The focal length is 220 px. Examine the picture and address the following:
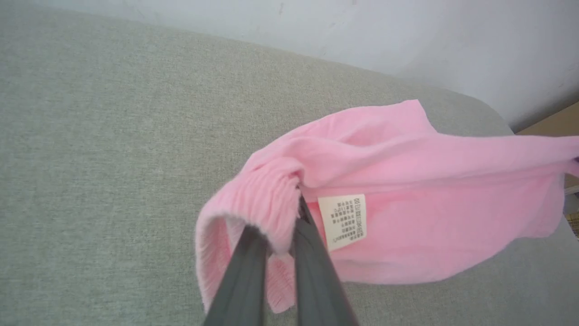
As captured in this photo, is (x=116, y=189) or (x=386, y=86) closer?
(x=116, y=189)

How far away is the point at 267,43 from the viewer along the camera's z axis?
46.2 cm

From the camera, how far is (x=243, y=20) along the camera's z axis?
0.414 metres

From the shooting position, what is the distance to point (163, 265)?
0.474 ft

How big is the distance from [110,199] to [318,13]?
439mm

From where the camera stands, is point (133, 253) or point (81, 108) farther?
point (81, 108)

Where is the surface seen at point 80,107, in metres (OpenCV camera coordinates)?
(-0.177, -0.042, 0.182)

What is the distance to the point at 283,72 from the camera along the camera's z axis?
0.297m

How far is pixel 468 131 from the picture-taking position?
0.373 m

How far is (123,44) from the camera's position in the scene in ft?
0.781

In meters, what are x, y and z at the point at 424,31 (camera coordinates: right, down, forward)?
(0.295, -0.271, 0.473)

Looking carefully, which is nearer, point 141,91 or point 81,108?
point 81,108

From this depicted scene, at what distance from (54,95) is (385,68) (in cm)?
60.4

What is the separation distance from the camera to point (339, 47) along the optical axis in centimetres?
48.9

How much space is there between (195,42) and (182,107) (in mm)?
117

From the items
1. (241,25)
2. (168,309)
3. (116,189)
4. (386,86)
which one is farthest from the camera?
(241,25)

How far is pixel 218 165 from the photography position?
190 millimetres

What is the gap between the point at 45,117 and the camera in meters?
0.169

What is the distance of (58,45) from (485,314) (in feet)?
1.685

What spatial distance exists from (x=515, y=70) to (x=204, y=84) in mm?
853

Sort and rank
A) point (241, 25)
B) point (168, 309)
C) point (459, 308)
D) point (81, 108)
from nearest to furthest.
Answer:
point (168, 309), point (81, 108), point (459, 308), point (241, 25)

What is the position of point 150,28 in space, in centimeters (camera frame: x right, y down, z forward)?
(-17.2, -15.8, 26.8)

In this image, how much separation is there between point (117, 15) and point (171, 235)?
17.13 inches
